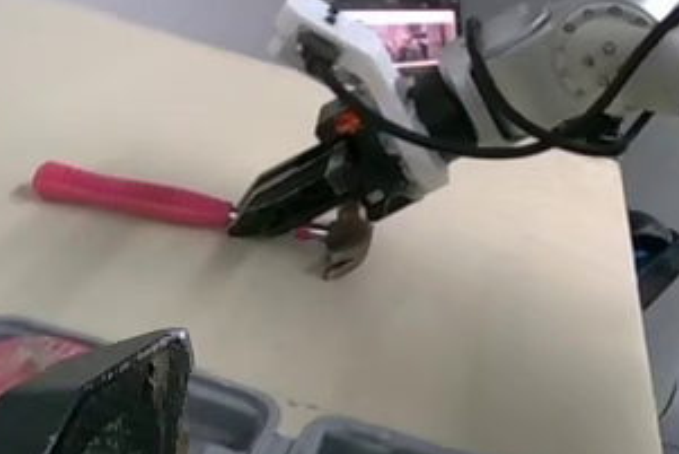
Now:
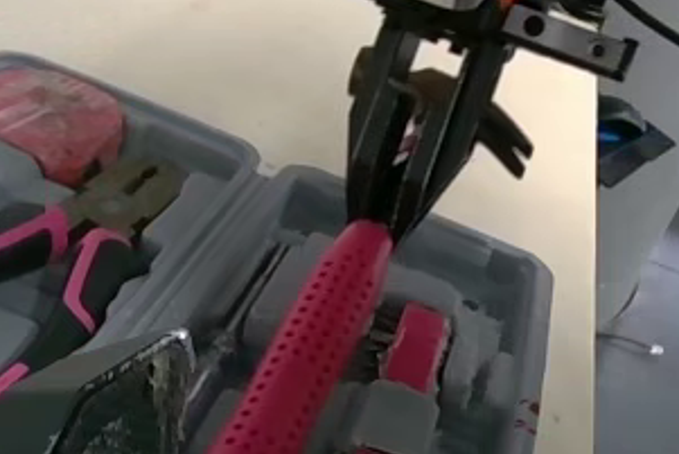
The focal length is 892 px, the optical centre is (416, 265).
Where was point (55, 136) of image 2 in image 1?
hidden
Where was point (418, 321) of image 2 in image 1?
out of view
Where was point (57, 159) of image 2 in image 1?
out of view
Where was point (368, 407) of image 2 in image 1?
out of view
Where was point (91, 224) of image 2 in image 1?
out of view
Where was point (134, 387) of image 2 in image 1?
on the gripper
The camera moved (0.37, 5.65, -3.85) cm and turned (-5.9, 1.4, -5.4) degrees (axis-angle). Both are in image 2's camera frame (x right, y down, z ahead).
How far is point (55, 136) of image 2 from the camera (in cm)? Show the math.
Same point in image 1: hidden, so can't triangulate
Depth by eye ≈ 31.0 cm
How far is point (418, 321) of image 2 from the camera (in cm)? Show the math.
Same point in image 1: out of view, so can't triangulate
Depth by eye ≈ 29.2 cm
